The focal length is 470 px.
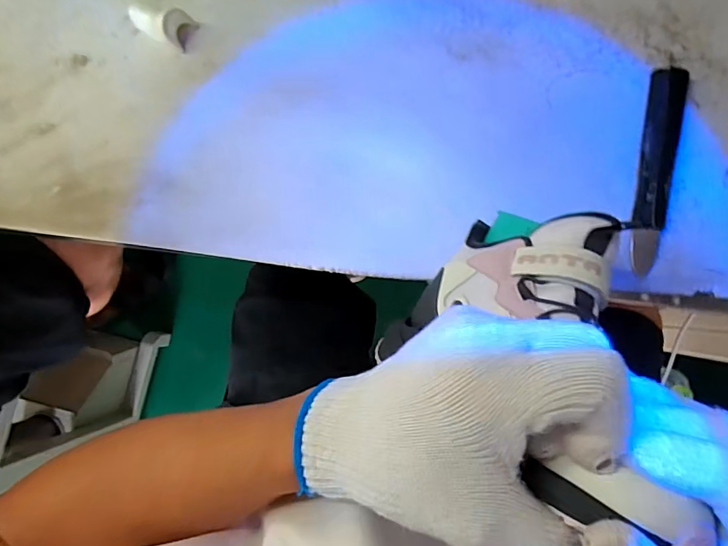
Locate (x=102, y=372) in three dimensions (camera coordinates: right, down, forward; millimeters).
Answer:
(-543, 207, 988)

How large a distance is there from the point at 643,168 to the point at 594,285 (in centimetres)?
16.2

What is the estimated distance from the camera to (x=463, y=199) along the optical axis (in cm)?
39.6

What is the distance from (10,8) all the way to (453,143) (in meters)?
0.428

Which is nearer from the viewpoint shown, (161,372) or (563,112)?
(563,112)

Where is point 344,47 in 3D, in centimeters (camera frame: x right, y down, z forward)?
(-1.6, -19.5, 40.7)

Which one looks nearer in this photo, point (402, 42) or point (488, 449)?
point (488, 449)

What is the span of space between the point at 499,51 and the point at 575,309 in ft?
0.809

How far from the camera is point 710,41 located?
385mm

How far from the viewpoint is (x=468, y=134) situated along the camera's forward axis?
39.9cm

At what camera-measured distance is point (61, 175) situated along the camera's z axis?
419 mm

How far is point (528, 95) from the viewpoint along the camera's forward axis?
394mm

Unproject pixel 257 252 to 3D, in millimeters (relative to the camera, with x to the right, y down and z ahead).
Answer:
(-91, -18, 402)

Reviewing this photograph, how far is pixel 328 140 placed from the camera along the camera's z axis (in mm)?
404

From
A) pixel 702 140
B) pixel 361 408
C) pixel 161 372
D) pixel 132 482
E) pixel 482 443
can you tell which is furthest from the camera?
pixel 161 372

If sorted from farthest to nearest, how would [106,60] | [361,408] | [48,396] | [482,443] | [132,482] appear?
[48,396]
[106,60]
[132,482]
[361,408]
[482,443]

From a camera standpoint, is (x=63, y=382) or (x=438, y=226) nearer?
(x=438, y=226)

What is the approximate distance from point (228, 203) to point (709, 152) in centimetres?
40.5

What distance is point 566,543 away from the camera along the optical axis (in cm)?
19.7

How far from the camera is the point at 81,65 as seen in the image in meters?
0.424

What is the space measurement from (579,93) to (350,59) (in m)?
0.197

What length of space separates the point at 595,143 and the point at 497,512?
31.8cm

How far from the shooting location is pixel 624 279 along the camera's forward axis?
37.8 cm
